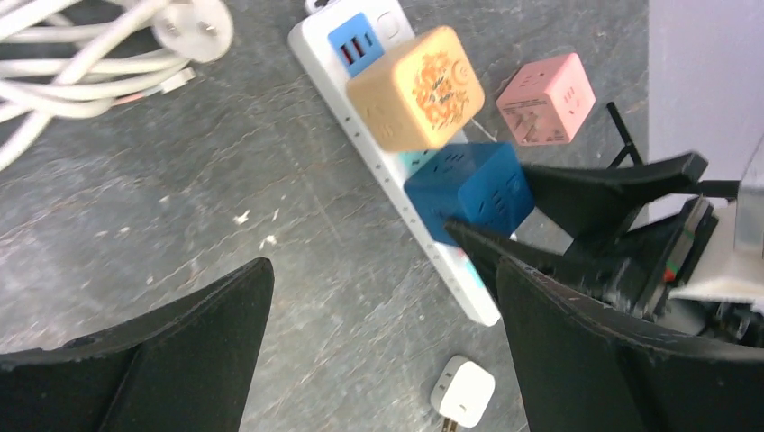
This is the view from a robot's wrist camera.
Compare the blue cube at (x=468, y=186) and the white plug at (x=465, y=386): which one is farther from the gripper's fingertips?
1. the blue cube
2. the white plug
-> 2
Which one, the pink cube at (x=545, y=103) or the white power strip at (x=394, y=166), is farther from the gripper's fingertips?
1. the white power strip
2. the pink cube
-> 2
